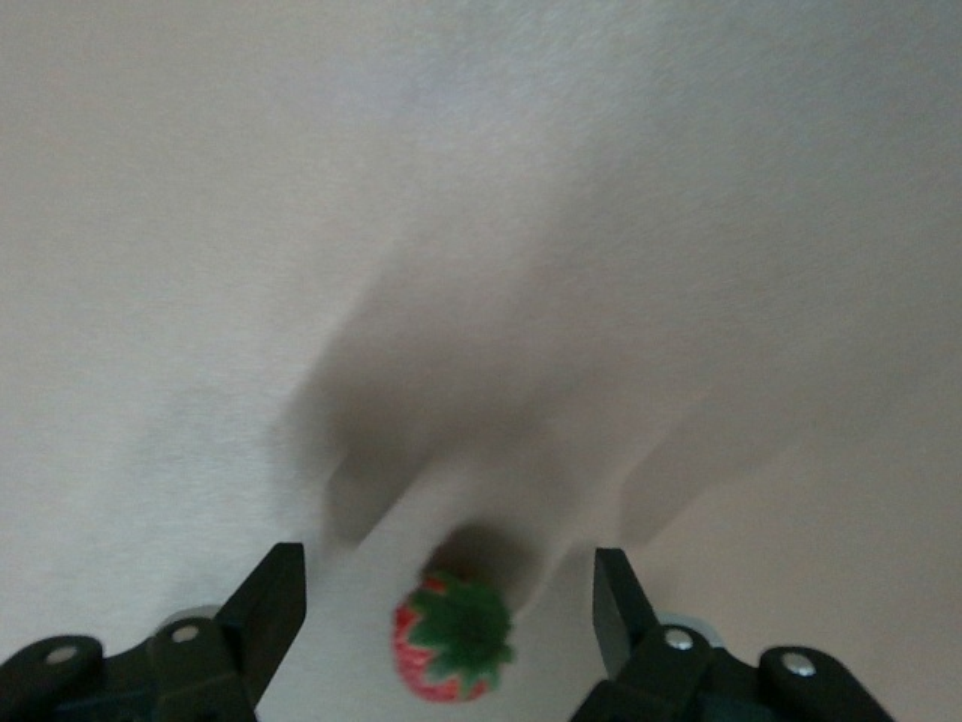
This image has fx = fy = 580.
- fingertips to the small red strawberry at <453, 623>: 1.6 cm
